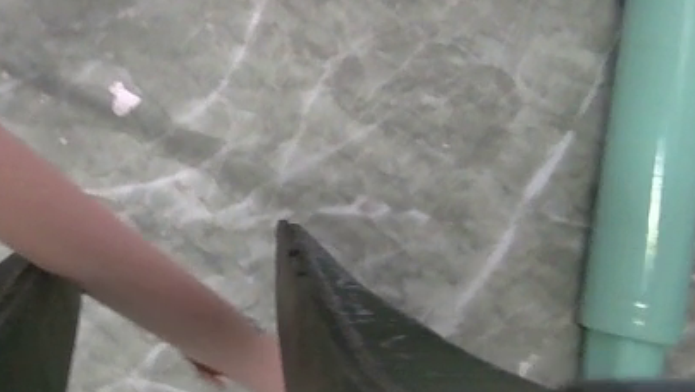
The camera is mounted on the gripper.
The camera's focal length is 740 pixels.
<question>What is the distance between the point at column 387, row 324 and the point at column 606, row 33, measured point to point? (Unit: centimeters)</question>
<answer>about 24.8 cm</answer>
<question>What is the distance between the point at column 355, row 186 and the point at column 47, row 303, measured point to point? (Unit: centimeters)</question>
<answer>about 18.0 cm</answer>
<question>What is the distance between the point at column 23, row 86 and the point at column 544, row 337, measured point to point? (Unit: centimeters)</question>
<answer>about 21.8 cm</answer>
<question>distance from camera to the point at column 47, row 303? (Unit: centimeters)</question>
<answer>about 11.6 cm</answer>
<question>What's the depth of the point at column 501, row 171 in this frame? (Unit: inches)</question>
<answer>about 11.8 in</answer>
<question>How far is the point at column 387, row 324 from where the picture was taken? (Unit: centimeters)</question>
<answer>about 9.7 cm</answer>
